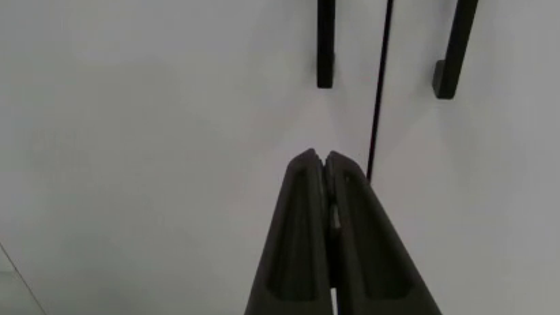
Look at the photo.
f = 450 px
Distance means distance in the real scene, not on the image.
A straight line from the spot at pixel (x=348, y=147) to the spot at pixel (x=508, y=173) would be 5 inches long.
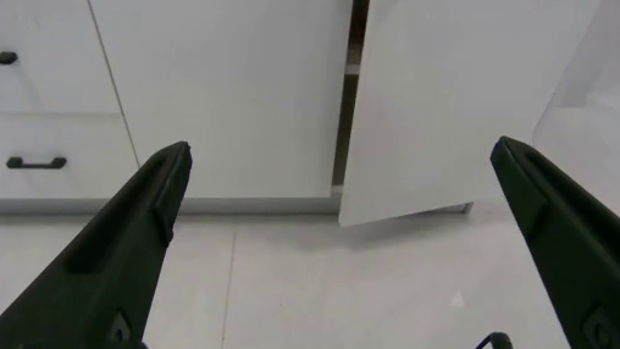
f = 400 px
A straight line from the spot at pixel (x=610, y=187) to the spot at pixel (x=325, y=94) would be 38 inches long.
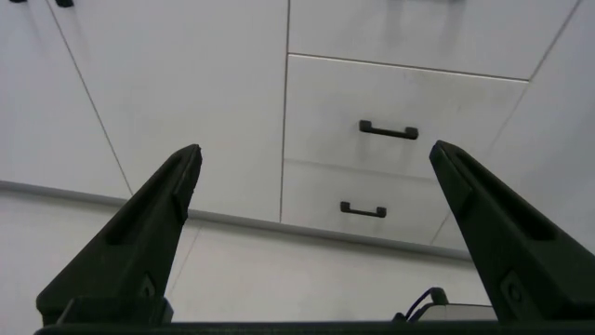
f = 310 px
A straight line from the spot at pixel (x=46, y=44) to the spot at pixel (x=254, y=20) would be 15 inches long.
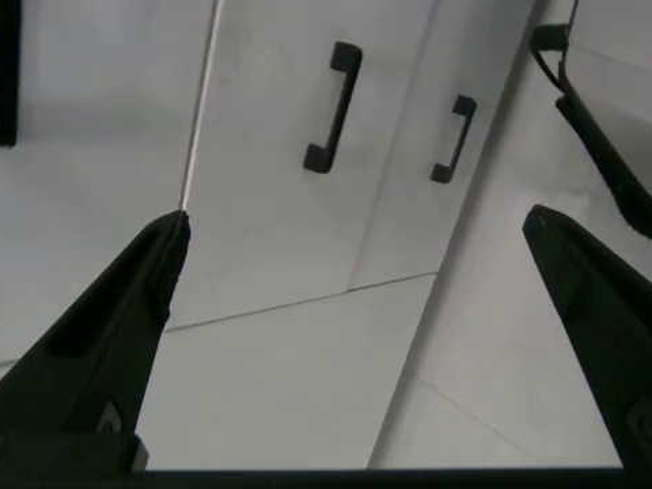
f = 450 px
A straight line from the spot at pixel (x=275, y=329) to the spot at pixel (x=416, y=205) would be 8 inches long.
